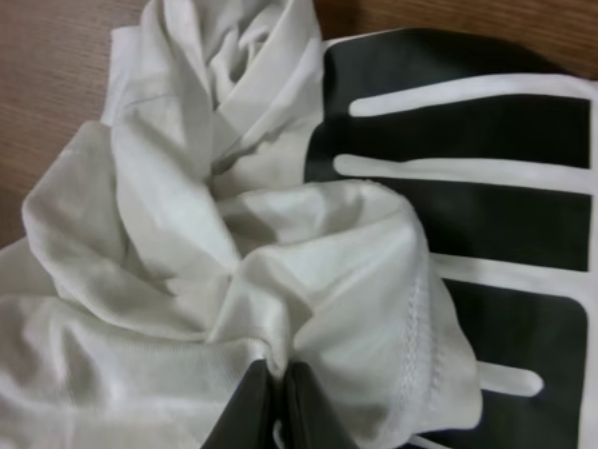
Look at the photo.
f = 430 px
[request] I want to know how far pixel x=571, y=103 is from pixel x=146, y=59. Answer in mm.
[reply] about 135mm
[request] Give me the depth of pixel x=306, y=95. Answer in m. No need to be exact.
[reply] about 0.15m
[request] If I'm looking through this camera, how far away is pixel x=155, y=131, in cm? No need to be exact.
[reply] about 14cm
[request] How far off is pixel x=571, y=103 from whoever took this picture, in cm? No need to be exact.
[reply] about 13cm
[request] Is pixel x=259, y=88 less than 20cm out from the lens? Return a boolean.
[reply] true
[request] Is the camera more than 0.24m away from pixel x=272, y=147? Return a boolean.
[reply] false
